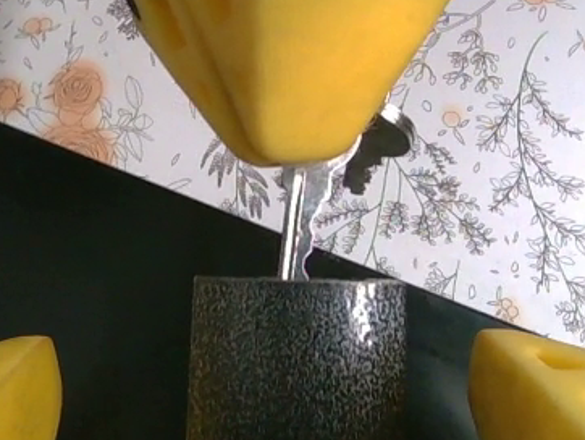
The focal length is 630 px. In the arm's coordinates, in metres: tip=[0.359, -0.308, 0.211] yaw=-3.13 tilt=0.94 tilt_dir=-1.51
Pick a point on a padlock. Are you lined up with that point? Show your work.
Padlock: at (294, 382)
Where the gripper would land if lowered straight down: (266, 362)
Gap right in the picture ≈ 0.004 m
Gap up in the picture ≈ -0.003 m
Picture right, in the arm's axes = (cos(yaw), sin(yaw)) = (cos(-3.13), sin(-3.13)) = (-1.000, -0.012)
Picture up, in the arm's axes = (-sin(yaw), cos(yaw)) = (0.012, -1.000)
Move = gap right · picture right + gap up · picture up = 0.004 · (-1.000, -0.012) + (-0.003) · (0.012, -1.000) = (-0.004, 0.003) m
Goal = tip + move = (0.359, -0.308) + (-0.004, 0.003) = (0.355, -0.305) m
Distance to move = √((-0.004)² + 0.003²) = 0.005 m
Lined up (within 0.02 m)? 0.005 < 0.02, so yes
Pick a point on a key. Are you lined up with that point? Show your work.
Key: at (298, 204)
Where the gripper would land if lowered straight down: (266, 362)
Gap right in the picture ≈ 0.005 m
Gap up in the picture ≈ 0.023 m
Picture right, in the arm's axes = (cos(yaw), sin(yaw)) = (cos(-3.13), sin(-3.13)) = (-1.000, -0.012)
Picture up, in the arm's axes = (-sin(yaw), cos(yaw)) = (0.012, -1.000)
Move = gap right · picture right + gap up · picture up = 0.005 · (-1.000, -0.012) + 0.023 · (0.012, -1.000) = (-0.005, -0.023) m
Goal = tip + move = (0.359, -0.308) + (-0.005, -0.023) = (0.354, -0.331) m
Distance to move = √((-0.005)² + (-0.023)²) = 0.024 m
Lined up (within 0.02 m)? 0.024 ≥ 0.02, so no
